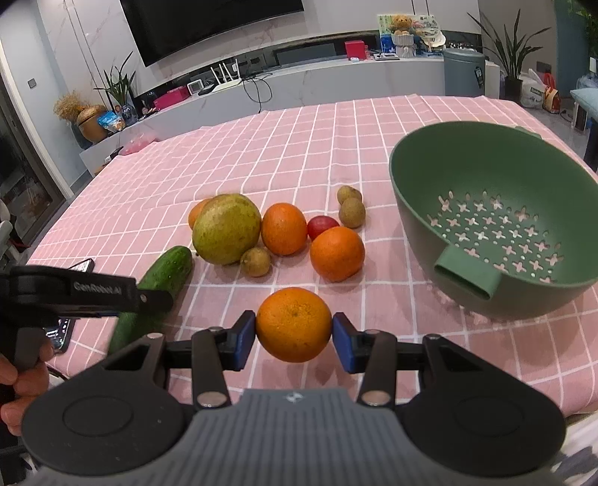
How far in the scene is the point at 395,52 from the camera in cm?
134.5

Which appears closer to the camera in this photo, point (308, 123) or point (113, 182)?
point (308, 123)

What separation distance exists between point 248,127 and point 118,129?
193.1 centimetres

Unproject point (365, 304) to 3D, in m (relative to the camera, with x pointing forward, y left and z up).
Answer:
(0.204, -0.052, -0.040)

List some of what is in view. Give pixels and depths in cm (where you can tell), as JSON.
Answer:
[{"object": "big green-yellow mango", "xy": [226, 227], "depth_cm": 22.9}, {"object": "small red fruit", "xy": [322, 225]}, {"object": "green colander", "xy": [497, 227], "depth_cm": 21.6}]

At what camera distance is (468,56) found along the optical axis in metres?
0.939

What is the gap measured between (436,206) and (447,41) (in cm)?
184.7

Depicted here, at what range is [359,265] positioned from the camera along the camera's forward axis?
0.211 metres

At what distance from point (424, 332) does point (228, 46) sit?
2.017 meters

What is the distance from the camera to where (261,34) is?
1.406 m

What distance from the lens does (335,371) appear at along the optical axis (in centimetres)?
17.5

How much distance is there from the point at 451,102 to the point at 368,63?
113.9 cm

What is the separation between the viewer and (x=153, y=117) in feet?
5.498

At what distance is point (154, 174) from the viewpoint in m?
0.510

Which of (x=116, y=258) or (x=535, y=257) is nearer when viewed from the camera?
(x=535, y=257)

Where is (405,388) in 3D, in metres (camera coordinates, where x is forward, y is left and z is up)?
(0.154, -0.070, -0.088)

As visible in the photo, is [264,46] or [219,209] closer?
[219,209]

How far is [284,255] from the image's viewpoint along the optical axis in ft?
0.851
